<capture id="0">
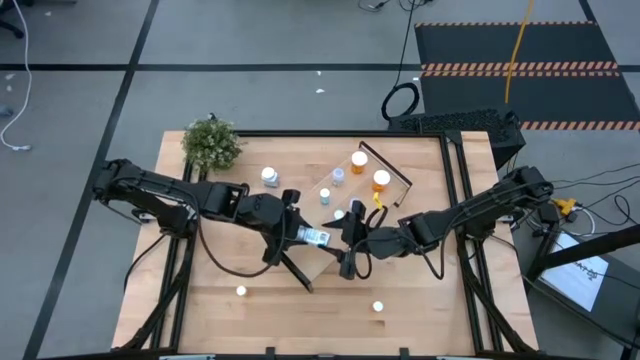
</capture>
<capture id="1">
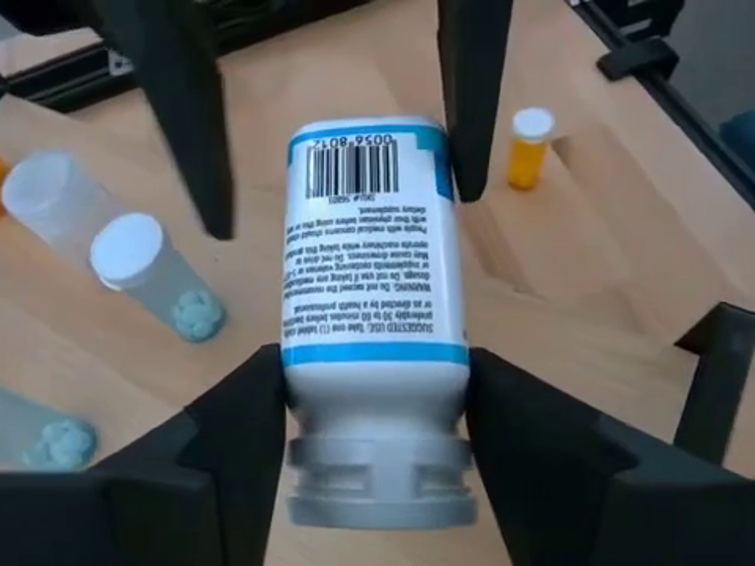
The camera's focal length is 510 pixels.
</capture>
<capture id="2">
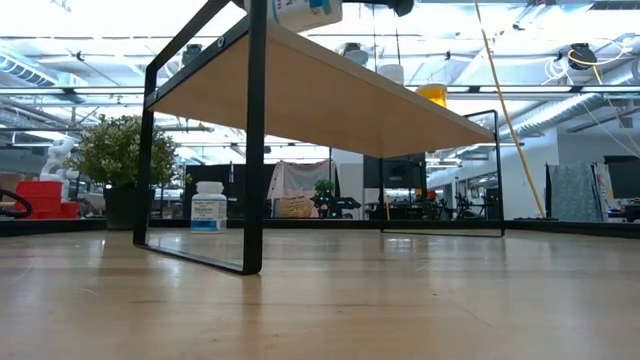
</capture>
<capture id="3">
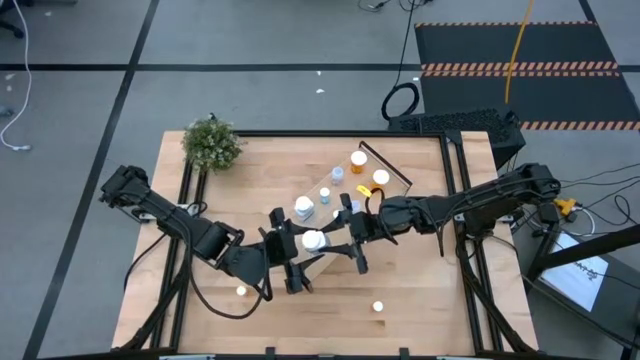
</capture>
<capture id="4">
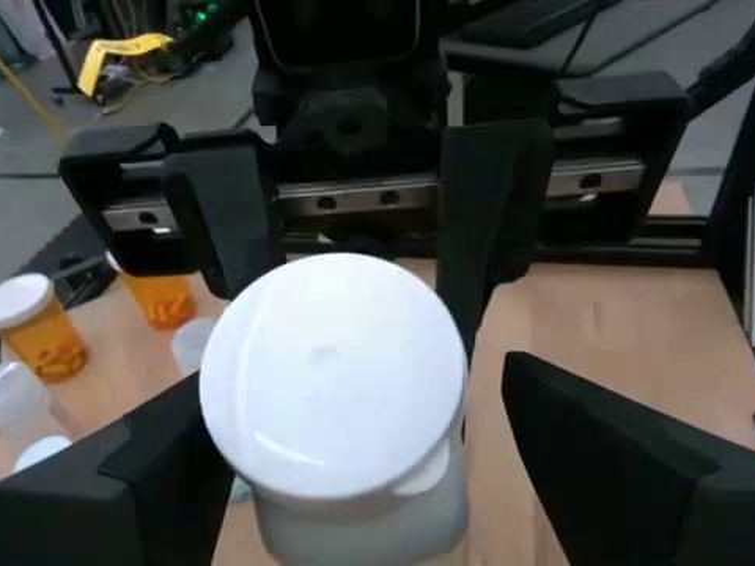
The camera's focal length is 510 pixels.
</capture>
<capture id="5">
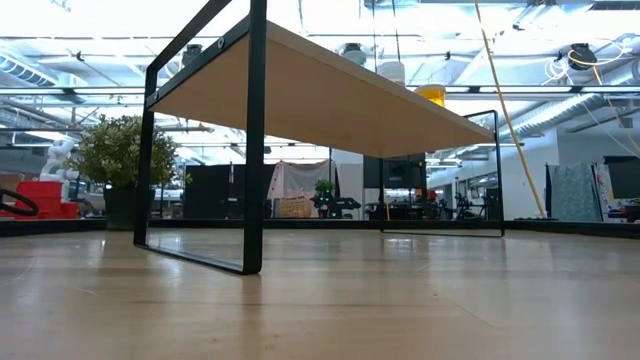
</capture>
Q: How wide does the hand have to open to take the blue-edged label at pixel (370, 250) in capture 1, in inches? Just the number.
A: 1.4
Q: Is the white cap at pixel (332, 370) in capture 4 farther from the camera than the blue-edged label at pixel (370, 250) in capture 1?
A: No
